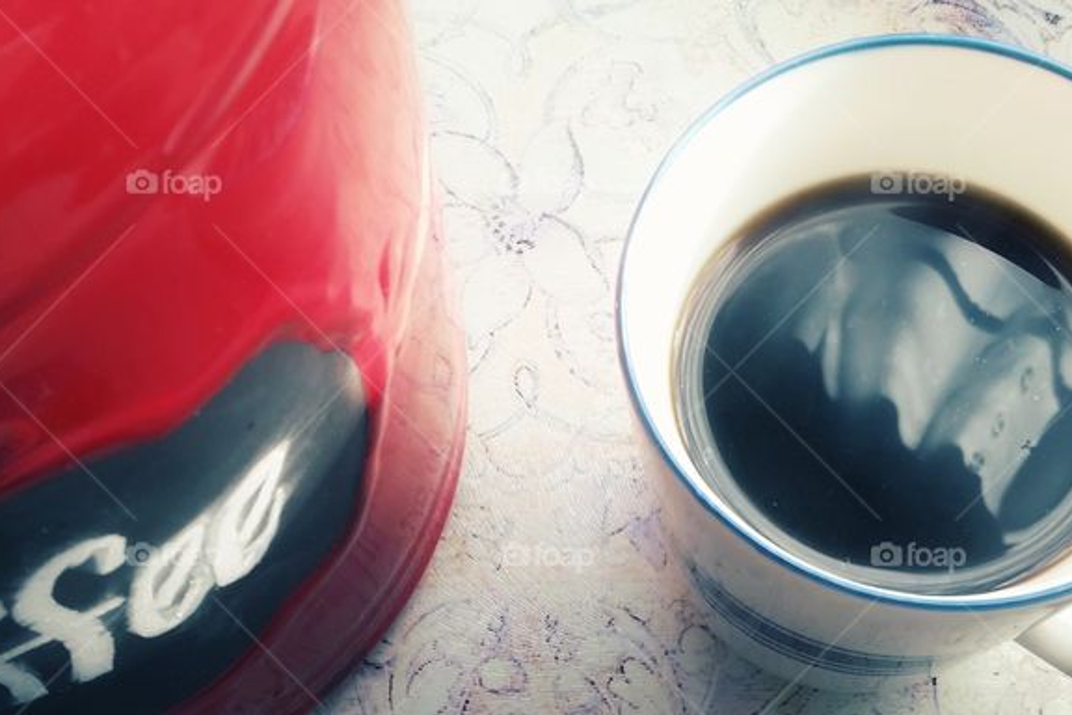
depth reading for the black coffee seen at (x=909, y=384): 29.2 cm
d(the black coffee seen at (x=909, y=384), the white coffee mug seen at (x=1052, y=181)): 3.6 cm
distance from camera to the white coffee mug seen at (x=1052, y=181): 28.0 cm
